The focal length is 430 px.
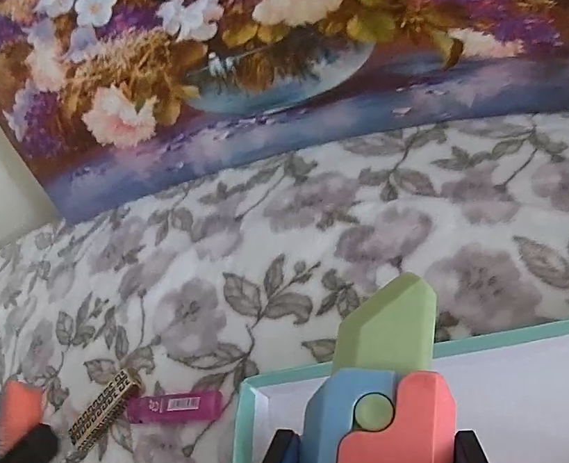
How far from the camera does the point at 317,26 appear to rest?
32.5cm

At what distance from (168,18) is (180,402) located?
0.31 meters

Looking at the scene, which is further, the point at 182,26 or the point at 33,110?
the point at 33,110

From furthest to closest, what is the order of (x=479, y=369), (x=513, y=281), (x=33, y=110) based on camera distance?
(x=33, y=110) > (x=513, y=281) > (x=479, y=369)

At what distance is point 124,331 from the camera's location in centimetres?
34.8

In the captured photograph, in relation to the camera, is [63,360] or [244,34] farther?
[63,360]

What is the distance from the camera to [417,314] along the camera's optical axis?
0.395 ft

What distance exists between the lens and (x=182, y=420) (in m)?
0.26

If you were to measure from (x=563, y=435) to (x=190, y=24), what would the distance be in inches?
15.88

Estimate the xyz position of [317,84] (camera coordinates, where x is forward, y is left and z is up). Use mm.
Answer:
(360, -24, 130)

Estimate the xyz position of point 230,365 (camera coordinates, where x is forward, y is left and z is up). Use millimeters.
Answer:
(284, 39, -90)

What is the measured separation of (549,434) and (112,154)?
45.6 cm

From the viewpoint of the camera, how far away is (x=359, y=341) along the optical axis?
0.394 feet

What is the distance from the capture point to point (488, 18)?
11.44 inches

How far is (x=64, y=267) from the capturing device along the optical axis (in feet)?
1.49

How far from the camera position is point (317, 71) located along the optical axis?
1.155 feet

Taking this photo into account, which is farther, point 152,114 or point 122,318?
point 152,114

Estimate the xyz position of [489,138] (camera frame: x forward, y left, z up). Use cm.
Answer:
(33.1, -16.9, 8.7)

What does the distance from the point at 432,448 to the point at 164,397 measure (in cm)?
23.2

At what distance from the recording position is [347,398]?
0.11 metres

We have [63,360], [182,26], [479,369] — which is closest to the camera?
[479,369]

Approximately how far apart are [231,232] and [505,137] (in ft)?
0.81

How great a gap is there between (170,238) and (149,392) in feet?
0.49
